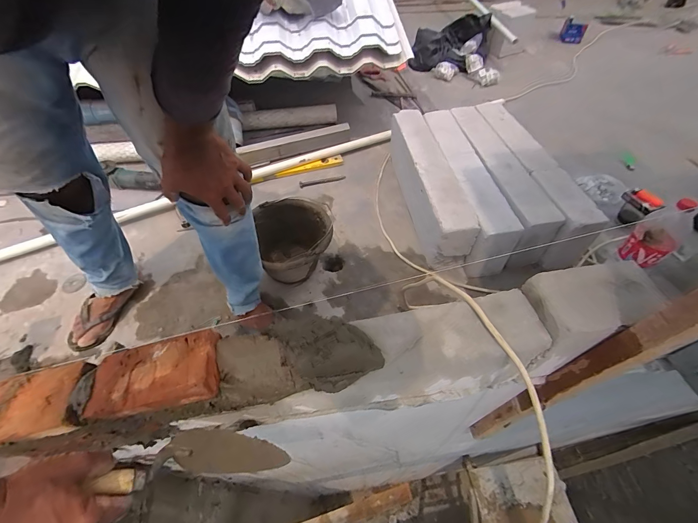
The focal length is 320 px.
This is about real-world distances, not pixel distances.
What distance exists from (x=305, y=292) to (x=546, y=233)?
680 millimetres

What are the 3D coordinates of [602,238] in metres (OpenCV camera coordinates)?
(0.777, -0.071, 0.985)

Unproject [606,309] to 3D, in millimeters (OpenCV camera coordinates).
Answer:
(342, 64, 426)

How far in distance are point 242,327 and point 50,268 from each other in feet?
2.273

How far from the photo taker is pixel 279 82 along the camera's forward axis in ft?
4.825

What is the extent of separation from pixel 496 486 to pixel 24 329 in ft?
6.611

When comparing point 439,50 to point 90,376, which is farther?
point 439,50

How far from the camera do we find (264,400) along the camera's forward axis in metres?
0.465

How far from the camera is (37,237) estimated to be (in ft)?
3.514

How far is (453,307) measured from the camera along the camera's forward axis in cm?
50.2

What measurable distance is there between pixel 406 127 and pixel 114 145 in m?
1.063

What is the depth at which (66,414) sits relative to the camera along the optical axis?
455 mm

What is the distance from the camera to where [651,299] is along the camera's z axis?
1.416 feet

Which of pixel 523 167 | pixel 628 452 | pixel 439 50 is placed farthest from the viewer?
pixel 628 452

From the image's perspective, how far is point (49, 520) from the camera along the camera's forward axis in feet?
0.942

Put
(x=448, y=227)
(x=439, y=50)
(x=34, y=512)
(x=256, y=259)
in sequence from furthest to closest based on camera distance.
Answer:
1. (x=439, y=50)
2. (x=448, y=227)
3. (x=256, y=259)
4. (x=34, y=512)

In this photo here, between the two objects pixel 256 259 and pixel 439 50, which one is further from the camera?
pixel 439 50

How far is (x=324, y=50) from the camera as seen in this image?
1072 mm

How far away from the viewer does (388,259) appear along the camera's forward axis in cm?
100.5

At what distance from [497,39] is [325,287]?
1779 mm

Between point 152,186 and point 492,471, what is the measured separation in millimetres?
2034

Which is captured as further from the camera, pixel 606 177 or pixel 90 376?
pixel 606 177

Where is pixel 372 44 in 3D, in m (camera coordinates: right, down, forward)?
(0.081, -0.735, 1.086)
